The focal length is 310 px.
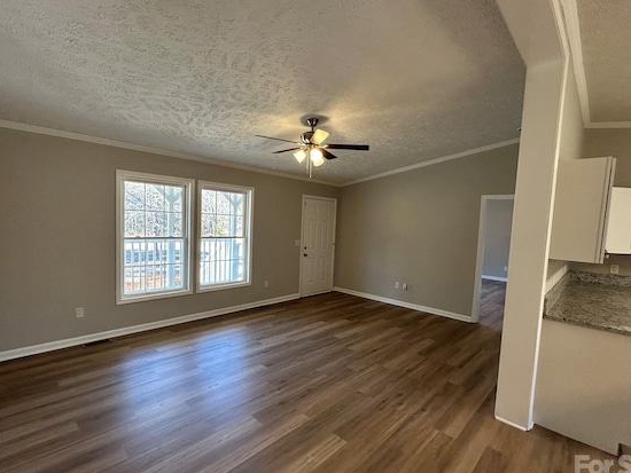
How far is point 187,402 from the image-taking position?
8.36 feet

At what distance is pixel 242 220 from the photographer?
5307mm

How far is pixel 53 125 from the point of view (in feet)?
11.0

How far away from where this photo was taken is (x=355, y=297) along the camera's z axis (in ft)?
21.2

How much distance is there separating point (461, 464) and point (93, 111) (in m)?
4.19

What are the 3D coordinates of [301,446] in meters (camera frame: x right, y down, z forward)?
(-0.09, 1.43, 2.06)

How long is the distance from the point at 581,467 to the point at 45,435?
3.58 m

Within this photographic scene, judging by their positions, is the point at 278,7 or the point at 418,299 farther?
the point at 418,299

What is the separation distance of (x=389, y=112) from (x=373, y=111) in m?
0.19

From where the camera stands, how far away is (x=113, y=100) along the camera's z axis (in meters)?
2.85

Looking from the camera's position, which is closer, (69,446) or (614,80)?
(69,446)

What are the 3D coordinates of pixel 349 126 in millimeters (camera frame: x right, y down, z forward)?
(412, -1294, 3694)

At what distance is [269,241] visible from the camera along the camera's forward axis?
5.62m

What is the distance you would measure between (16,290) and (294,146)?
3489 millimetres

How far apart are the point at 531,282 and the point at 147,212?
172 inches

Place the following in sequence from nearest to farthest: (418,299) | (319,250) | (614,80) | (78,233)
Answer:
(614,80) < (78,233) < (418,299) < (319,250)

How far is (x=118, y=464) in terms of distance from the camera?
189 centimetres

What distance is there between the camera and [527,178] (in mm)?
2243

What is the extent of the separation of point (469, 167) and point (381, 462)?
14.7ft

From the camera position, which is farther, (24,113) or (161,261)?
(161,261)

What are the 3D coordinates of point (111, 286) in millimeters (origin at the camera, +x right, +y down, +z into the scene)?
(-2512, 634, 3914)

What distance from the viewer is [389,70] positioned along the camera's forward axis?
99.0 inches

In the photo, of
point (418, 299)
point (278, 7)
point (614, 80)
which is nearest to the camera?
point (278, 7)
